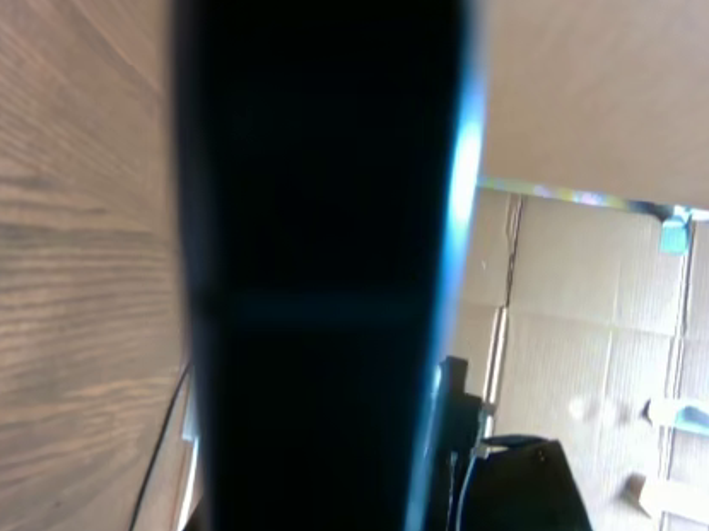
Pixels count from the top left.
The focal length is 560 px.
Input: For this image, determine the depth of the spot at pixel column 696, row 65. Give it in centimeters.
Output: 57.8 cm
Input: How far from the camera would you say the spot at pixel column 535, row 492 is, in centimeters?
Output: 27.1 cm
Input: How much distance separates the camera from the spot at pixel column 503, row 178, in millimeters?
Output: 1008 mm
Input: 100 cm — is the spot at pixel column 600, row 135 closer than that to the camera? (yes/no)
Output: Yes
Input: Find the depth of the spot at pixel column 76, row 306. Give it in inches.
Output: 12.9 in
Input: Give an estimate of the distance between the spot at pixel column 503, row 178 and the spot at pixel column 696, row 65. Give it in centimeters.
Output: 43.9 cm
